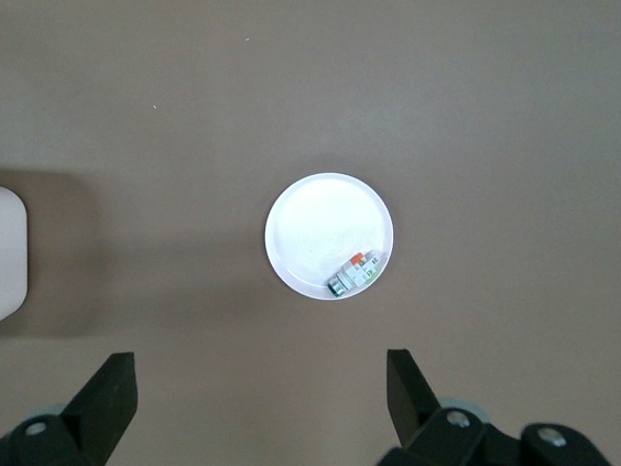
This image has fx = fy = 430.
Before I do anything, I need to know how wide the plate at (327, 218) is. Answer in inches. My estimate is 7.2 in.
